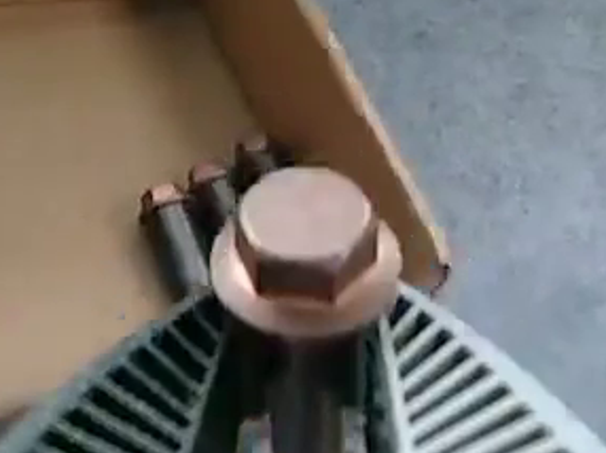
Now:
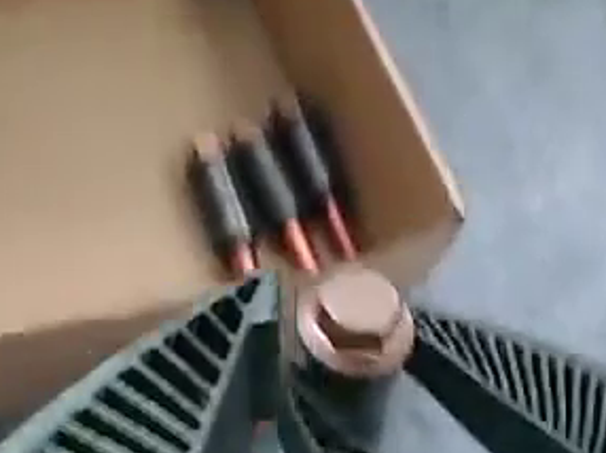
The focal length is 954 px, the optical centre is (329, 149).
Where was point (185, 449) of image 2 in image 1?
on the gripper
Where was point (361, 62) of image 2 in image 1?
[331, 98]
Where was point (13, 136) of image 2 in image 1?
out of view
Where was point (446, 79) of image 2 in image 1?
[426, 116]
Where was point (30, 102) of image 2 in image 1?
out of view
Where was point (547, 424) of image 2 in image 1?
out of view
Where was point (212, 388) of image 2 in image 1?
on the gripper
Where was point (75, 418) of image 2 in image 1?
on the gripper
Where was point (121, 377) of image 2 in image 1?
on the gripper
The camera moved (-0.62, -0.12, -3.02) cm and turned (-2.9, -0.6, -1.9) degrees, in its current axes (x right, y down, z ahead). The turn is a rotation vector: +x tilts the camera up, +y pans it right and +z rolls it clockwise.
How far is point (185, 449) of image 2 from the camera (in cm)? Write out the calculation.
Match in image 1: it moves with the camera, so can't triangulate
Depth ≈ 9.7 cm
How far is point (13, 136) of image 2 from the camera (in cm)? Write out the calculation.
Match in image 1: out of view, so can't triangulate
Depth ≈ 34.0 cm
